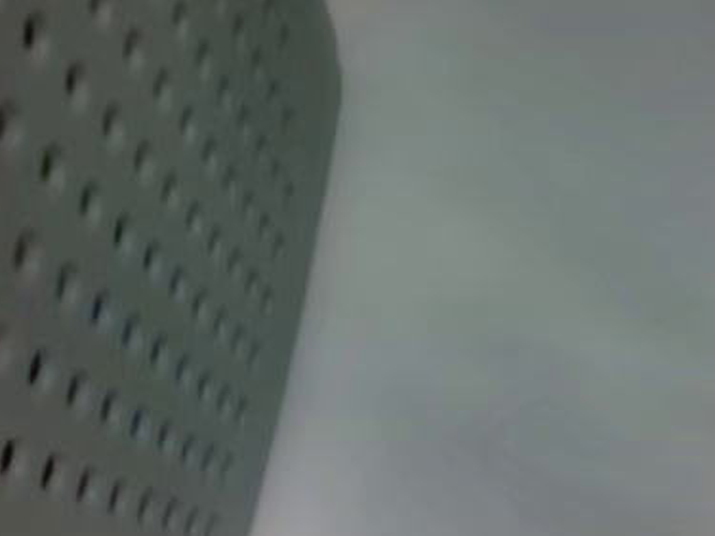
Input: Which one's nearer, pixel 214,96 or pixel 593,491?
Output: It looks like pixel 214,96 is nearer.
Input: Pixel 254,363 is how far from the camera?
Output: Somewhere near 0.214 m.
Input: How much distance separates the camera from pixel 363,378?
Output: Roughly 0.245 m from the viewpoint.
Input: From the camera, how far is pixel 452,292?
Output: Pixel 452,292 sits about 0.247 m away.
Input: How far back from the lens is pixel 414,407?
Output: Looks like 0.240 m.
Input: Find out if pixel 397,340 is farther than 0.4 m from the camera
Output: No.
